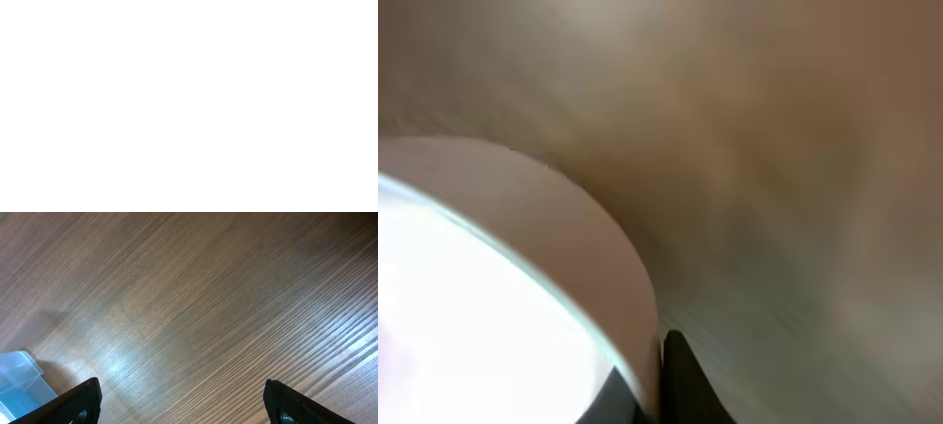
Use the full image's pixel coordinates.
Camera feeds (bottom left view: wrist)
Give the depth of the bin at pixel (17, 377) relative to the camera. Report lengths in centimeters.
It's 40.3 centimeters away.
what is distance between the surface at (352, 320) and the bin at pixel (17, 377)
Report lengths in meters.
It comes to 0.646 meters.
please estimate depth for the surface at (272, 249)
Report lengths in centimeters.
Roughly 31.5 centimeters from the viewpoint.
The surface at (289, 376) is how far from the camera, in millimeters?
328 millimeters or so.
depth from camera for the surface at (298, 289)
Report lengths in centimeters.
It's roughly 31.4 centimeters from the lens.
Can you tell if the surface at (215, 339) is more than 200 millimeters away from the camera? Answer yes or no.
yes
